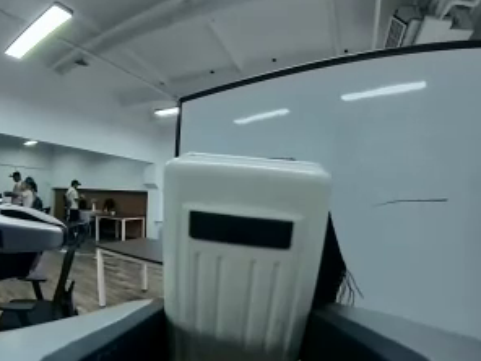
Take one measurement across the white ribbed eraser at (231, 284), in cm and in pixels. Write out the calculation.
Physical span ≈ 5.1 cm
Edge pixels: (164, 279), (312, 292)
Span in pixels = sqrt((312 - 164)^2 + (292 - 279)^2) = 149 px
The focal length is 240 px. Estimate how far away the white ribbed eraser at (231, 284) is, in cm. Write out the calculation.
Depth = focal length * physical span / span in pixels = 240 * 5.1 / 149 = 8.2 cm
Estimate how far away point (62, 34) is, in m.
2.902
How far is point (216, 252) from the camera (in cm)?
7.7
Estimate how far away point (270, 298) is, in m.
0.077
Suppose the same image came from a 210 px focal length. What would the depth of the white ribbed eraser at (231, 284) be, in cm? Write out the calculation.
Depth = focal length * physical span / span in pixels = 210 * 5.1 / 149 = 7.2 cm
